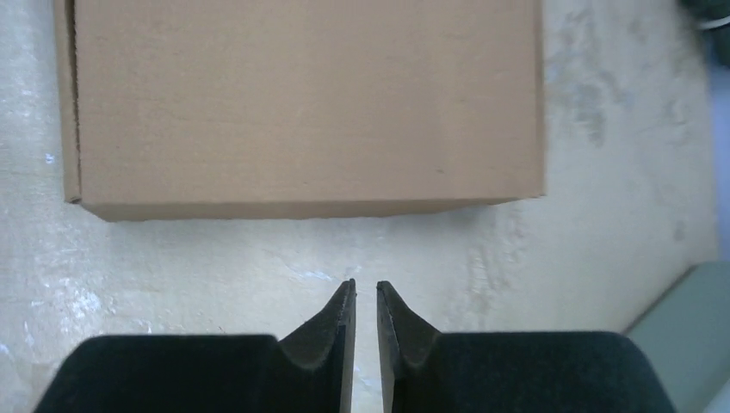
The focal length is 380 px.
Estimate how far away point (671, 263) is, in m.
0.394
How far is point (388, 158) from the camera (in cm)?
20.5
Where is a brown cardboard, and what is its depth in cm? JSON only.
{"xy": [272, 107], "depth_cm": 18.2}
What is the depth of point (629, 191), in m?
0.369
